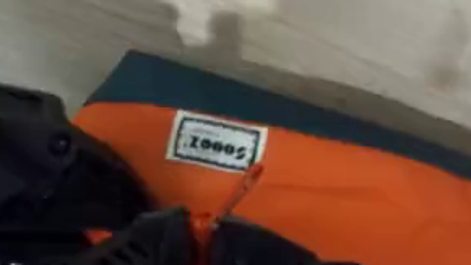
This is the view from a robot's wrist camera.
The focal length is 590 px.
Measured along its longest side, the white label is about 3.7 cm.
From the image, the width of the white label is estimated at 1.9 cm.
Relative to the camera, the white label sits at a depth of 23.4 cm.
